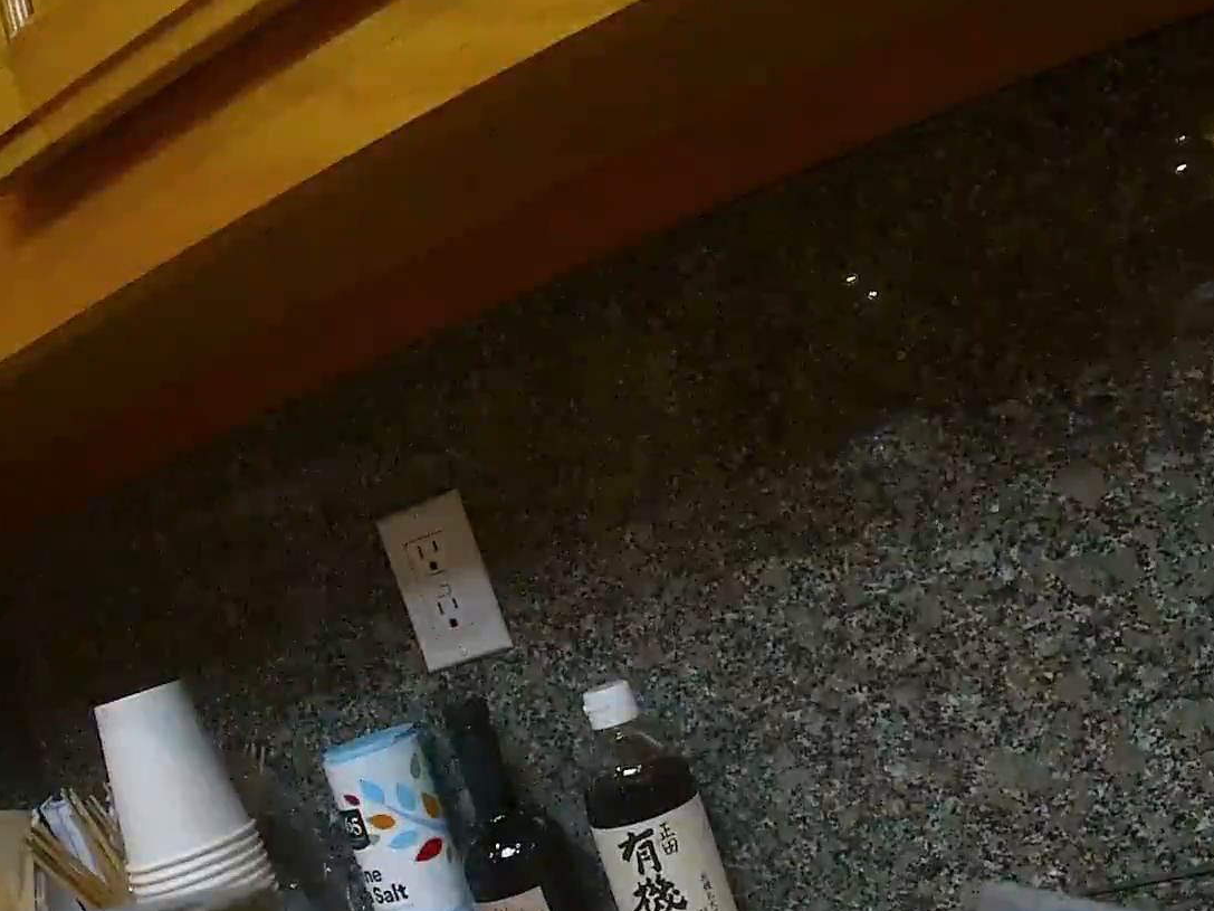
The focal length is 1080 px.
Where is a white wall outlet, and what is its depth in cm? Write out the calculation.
Position in the image: (429, 546)
Edges: (416, 505), (471, 657)
Size in pixels = √((471 - 416)² + (657 - 505)²) = 162 px
Real size ≈ 11.1 cm
Depth = focal length · real size / size in pixels = 1080 · 11.1 / 162 = 74.0 cm
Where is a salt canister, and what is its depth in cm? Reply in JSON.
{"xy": [380, 777], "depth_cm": 70.3}
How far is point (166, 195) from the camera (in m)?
0.43
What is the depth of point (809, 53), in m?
0.44
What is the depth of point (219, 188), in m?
0.42
